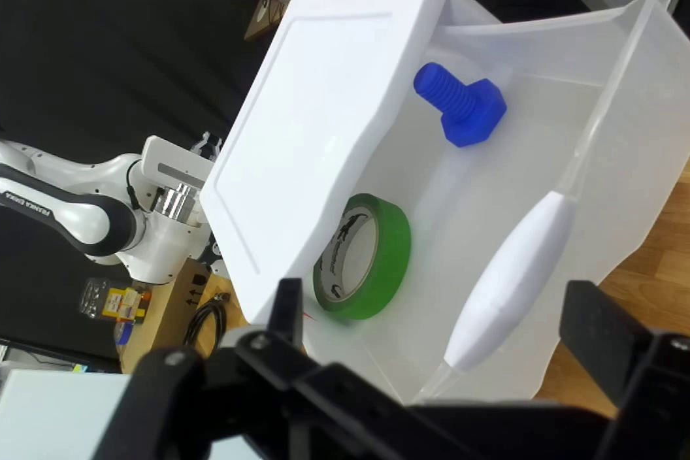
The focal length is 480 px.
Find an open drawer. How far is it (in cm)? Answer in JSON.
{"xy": [555, 124], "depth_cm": 30.0}
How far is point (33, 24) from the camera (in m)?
1.76
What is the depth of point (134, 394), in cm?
9.6
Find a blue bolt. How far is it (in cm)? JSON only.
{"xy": [473, 111], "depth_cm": 34.5}
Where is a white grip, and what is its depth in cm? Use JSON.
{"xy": [512, 284], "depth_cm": 20.7}
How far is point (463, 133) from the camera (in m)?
0.35
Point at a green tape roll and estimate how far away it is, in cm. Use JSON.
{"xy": [388, 261], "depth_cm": 37.2}
